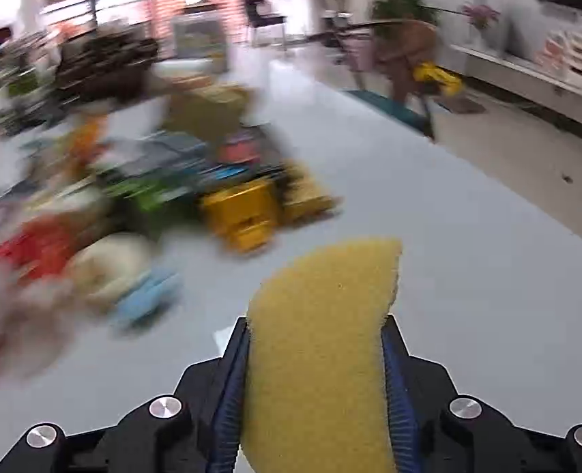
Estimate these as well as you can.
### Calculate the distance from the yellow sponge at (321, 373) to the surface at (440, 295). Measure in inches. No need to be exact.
7 in.

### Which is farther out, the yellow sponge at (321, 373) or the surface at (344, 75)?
The surface at (344, 75).

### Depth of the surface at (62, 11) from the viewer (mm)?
3582 mm.

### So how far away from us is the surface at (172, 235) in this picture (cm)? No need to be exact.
33 cm.

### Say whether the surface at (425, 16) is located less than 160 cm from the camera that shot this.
No.

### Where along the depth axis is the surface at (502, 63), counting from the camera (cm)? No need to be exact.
243 cm.

